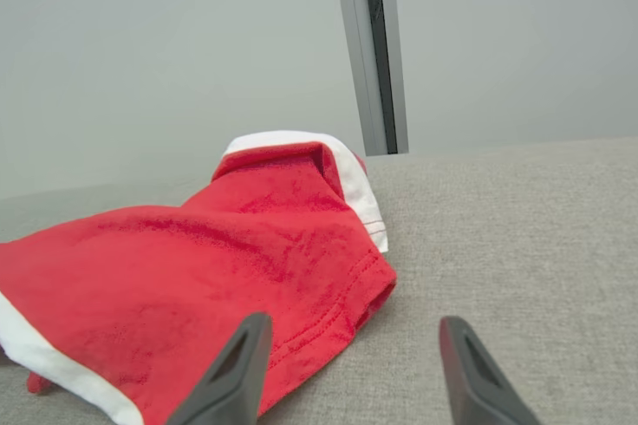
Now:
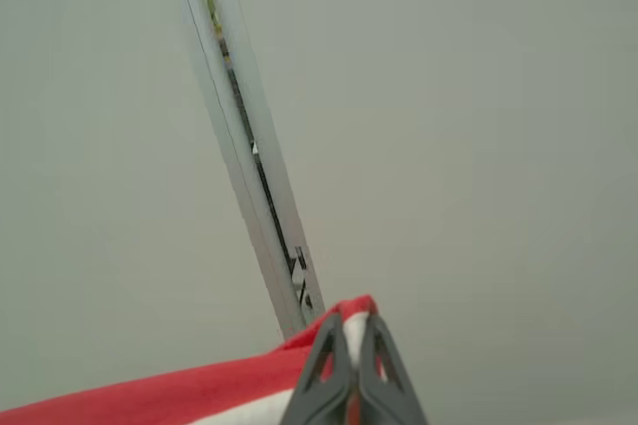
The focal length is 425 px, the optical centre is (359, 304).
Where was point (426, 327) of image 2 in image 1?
[511, 44]
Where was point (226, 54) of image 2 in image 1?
out of view
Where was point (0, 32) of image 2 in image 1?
out of view
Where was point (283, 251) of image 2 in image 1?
out of view
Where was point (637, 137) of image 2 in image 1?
out of view
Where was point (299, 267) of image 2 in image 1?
out of view
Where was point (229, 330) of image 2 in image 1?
[299, 29]
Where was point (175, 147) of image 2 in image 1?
out of view
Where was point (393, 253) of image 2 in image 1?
out of view
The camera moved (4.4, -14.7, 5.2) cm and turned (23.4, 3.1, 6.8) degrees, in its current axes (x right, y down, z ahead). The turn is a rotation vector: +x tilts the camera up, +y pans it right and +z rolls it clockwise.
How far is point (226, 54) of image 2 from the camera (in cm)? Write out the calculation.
Same point in image 1: out of view, so can't triangulate
Estimated depth: about 53.2 cm
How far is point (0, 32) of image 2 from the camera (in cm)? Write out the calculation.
Same point in image 1: out of view, so can't triangulate
Estimated depth: about 53.5 cm
